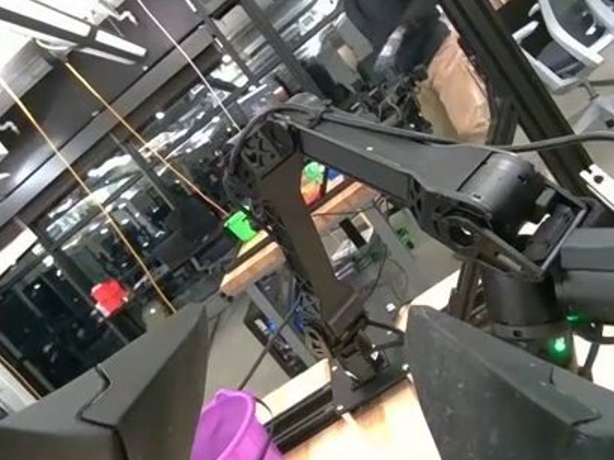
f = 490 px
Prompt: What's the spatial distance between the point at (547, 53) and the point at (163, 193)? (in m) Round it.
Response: 3.4

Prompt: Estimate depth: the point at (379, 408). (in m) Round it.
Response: 0.7

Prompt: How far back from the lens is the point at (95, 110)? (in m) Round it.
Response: 4.6

